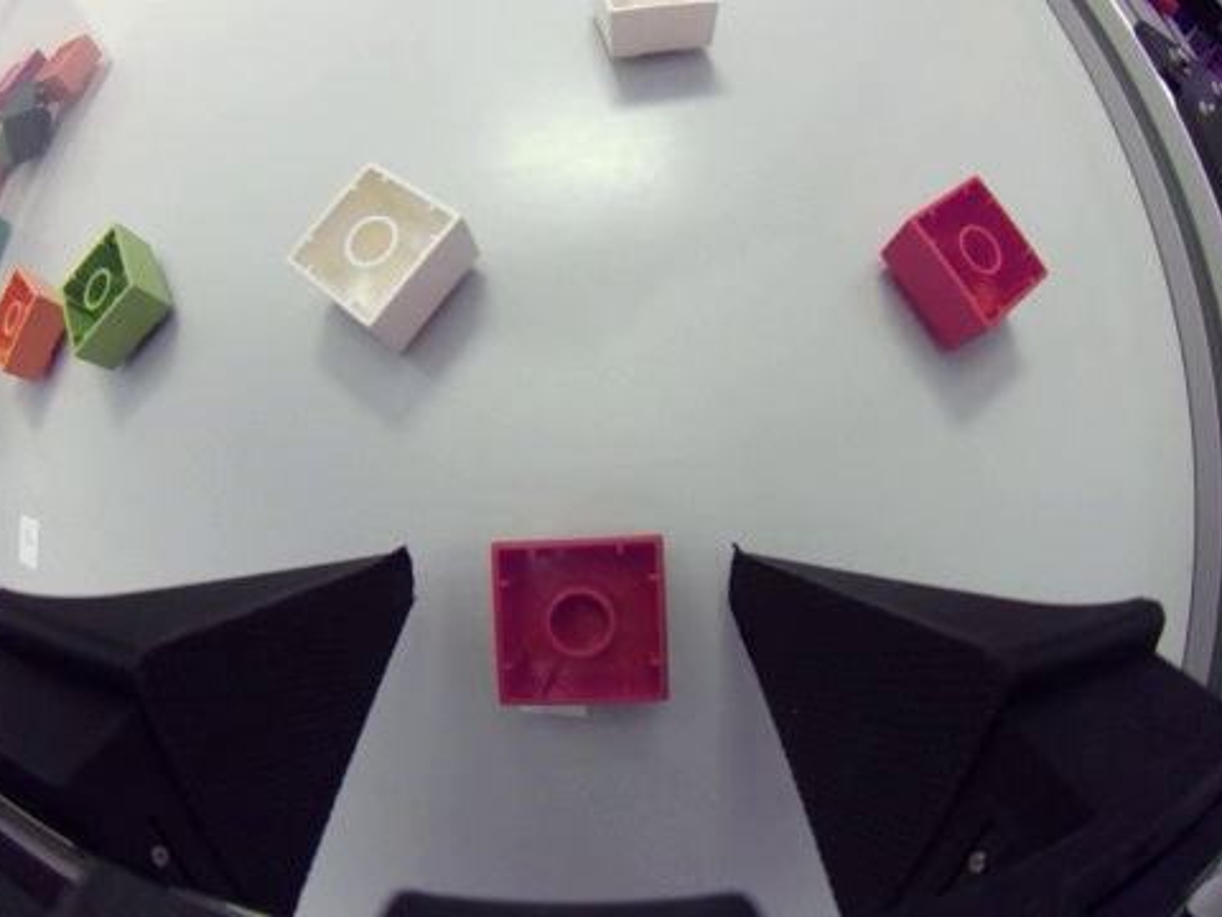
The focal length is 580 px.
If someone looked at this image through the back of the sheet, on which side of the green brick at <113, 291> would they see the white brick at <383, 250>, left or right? Left.
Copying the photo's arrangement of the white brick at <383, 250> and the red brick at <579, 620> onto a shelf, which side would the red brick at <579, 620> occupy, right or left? Right.
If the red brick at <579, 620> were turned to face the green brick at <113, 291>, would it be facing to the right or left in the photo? Left.
